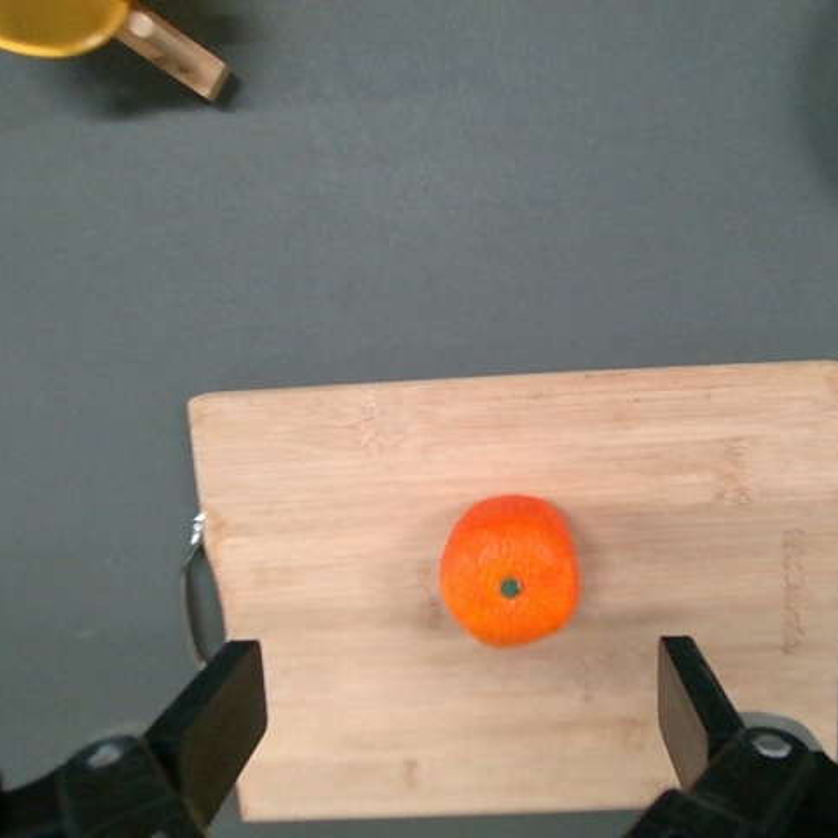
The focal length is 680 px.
### how far is the wooden cutting board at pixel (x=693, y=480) in front of gripper along the direction its pointing
18.2 cm

### How far must the end effector travel sideways and vertically to aim directly at the yellow cup at pixel (x=44, y=34)?
left by 17.8 cm, up by 21.1 cm

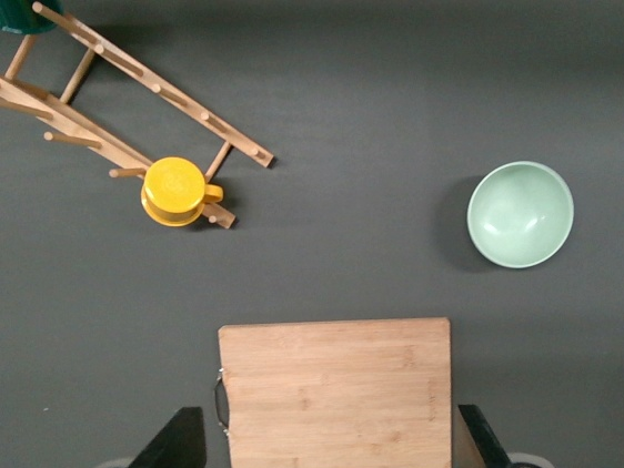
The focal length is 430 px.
### how far is the yellow cup in front of gripper along the direction its pointing
34.6 cm

### How far must the end effector travel sideways and vertically to aim directly at the yellow cup?
left by 20.3 cm, up by 12.2 cm

